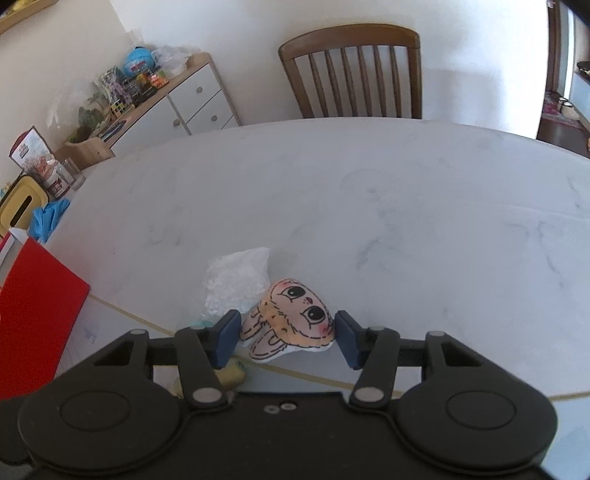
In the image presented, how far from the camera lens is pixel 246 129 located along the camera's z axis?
0.38m

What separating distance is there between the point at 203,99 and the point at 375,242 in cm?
96.8

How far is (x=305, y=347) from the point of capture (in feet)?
0.42

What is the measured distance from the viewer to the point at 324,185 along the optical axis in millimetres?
259

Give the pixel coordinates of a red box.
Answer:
(37,307)

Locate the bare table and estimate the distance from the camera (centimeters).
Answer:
(406, 203), 21.8 centimeters

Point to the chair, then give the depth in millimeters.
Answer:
(350, 70), 761 millimeters

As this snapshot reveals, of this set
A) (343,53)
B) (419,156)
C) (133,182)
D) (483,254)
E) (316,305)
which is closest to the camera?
(316,305)

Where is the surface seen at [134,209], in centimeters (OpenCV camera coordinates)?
(-22.6, -6.3, 35.5)

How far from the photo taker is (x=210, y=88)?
91.2cm

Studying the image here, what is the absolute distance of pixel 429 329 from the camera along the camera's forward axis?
0.515ft

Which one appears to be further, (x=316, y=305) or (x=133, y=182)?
(x=133, y=182)

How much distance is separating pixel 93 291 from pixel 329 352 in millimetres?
296

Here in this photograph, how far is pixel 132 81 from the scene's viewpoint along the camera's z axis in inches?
29.32

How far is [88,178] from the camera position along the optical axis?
0.55 m

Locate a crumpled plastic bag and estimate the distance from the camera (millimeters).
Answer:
[238, 281], 192 millimeters

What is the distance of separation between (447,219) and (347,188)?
0.10 m

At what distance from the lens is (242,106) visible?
3.453ft

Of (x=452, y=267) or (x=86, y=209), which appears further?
(x=86, y=209)

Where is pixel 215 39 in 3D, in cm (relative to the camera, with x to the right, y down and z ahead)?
(-27.9, -81.9, 79.8)

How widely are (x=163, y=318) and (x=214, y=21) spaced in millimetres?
1064

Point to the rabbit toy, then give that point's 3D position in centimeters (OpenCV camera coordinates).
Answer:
(291, 318), at (0.2, 3.3, 13.7)
